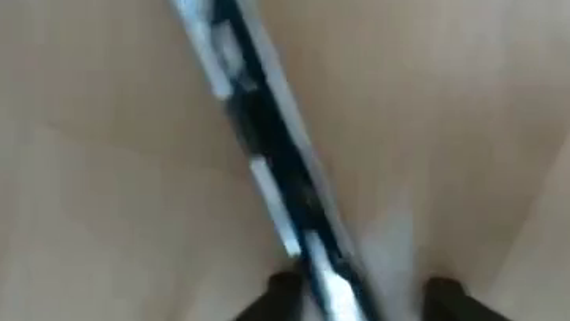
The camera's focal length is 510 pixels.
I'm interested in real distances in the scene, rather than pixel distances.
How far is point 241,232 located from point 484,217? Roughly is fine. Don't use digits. four centimetres
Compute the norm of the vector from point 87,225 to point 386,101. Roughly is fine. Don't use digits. five centimetres
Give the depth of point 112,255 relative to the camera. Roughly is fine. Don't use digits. nine centimetres
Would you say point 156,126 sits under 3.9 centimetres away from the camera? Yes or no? no
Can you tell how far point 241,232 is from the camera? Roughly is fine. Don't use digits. nine centimetres
